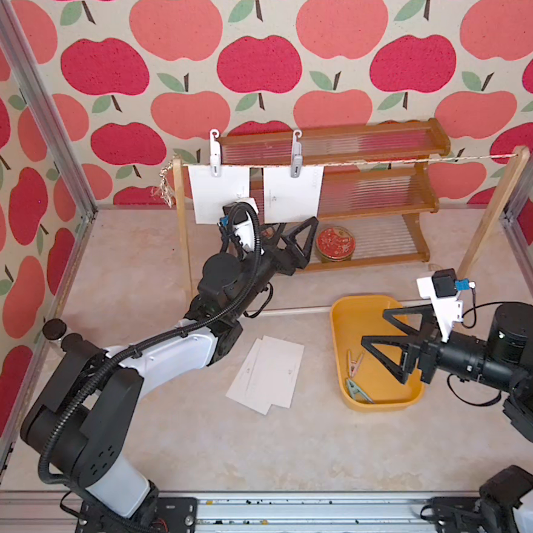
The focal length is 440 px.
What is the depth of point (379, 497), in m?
0.792
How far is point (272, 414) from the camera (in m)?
0.874
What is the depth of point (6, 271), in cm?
90.1
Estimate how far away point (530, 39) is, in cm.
92.7
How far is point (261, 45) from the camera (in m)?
0.936
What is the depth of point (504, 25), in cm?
90.2
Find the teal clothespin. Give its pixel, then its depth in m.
(353, 389), 0.890 m
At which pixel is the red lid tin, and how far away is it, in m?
(334, 243), 1.102 m
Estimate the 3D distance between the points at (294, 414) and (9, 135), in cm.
81.5
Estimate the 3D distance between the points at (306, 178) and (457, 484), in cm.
61.0
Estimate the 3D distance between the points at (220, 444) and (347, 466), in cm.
24.0
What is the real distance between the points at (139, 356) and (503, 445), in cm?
71.1
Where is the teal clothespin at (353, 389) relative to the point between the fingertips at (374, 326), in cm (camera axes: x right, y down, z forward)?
0.6, 16.5, 22.0
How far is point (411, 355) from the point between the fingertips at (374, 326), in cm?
10.1
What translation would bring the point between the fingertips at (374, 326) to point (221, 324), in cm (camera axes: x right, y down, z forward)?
-23.3, -0.1, 0.9
